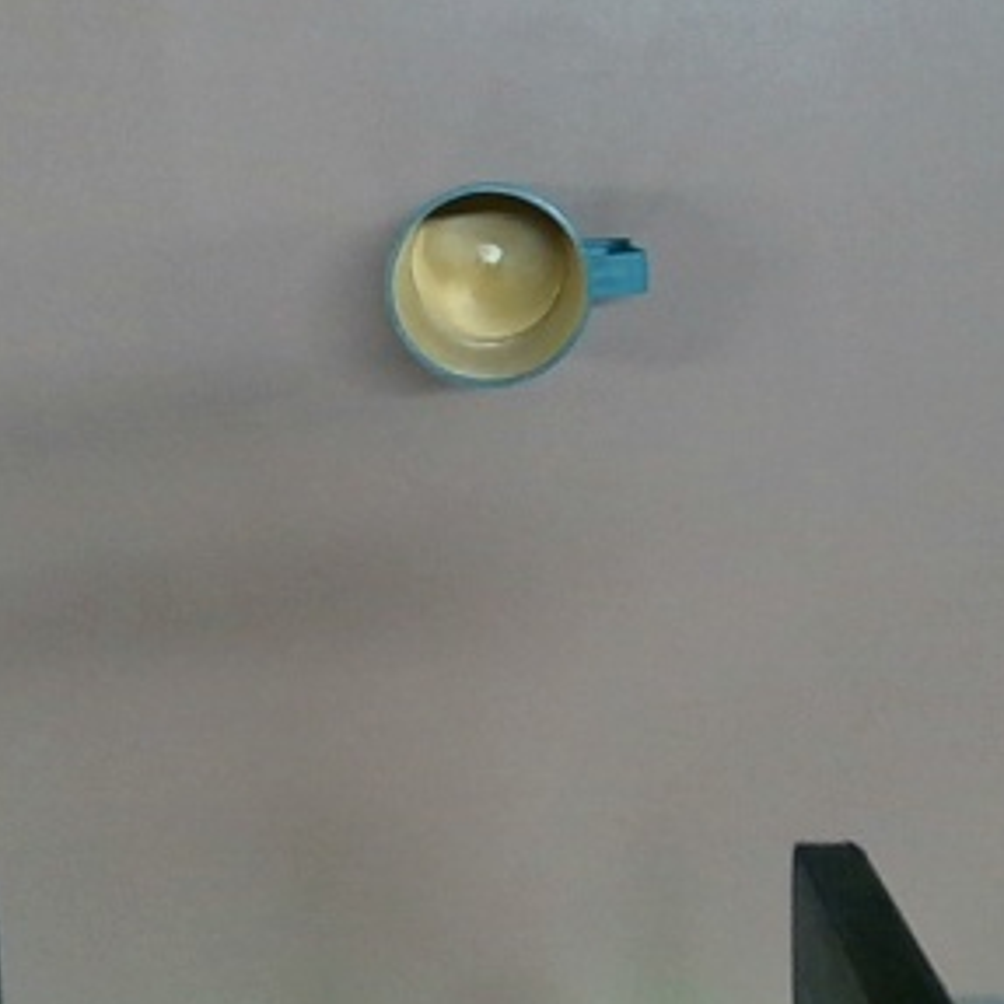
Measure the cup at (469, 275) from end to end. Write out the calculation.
Physical span ≈ 9.2 cm
Edge pixels: (398, 238), (578, 332)
Span in pixels = √((578 − 398)² + (332 − 238)²) = 203 px
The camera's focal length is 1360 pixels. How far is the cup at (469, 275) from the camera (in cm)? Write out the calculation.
Distance from the camera = focal length × physical span / span in pixels = 1360 × 9.2 / 203 = 61.6 cm
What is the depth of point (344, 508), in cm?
65.8
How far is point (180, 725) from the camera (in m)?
0.682
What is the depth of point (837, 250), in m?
0.628
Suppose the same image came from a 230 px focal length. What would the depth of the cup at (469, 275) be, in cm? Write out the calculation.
Distance from the camera = focal length × physical span / span in pixels = 230 × 9.2 / 203 = 10.4 cm
